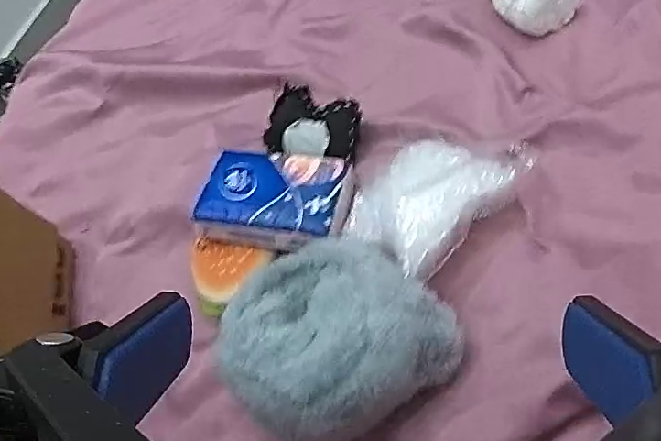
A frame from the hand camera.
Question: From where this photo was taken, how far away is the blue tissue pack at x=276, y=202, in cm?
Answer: The camera is 32.9 cm from the blue tissue pack at x=276, y=202.

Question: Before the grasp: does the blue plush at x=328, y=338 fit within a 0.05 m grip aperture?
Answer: no

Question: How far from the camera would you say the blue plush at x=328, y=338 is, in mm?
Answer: Around 245 mm.

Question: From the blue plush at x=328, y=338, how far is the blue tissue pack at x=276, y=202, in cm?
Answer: Around 9.9 cm.

